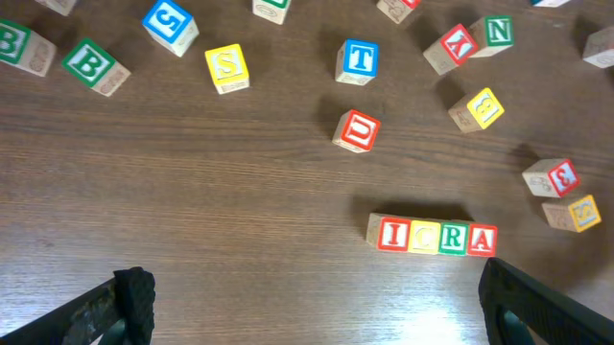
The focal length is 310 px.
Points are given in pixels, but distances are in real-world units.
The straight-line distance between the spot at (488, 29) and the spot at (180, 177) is 32.8 cm.
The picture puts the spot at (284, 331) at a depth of 30.2 cm.
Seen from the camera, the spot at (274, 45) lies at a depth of 30.1 cm.
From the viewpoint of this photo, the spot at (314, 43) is 30.7 cm away.
